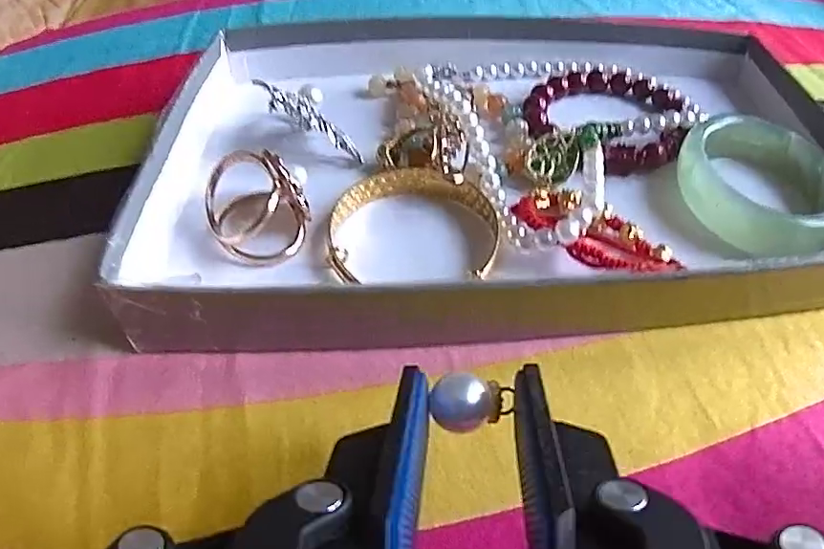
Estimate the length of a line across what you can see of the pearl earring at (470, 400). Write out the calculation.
True size ≈ 1.3 cm
Edge pixels: (470, 373), (470, 431)
Size in pixels = 431 - 373 = 58 px
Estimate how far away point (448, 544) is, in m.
0.14
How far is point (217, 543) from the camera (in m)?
0.07
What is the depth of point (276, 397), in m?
0.16
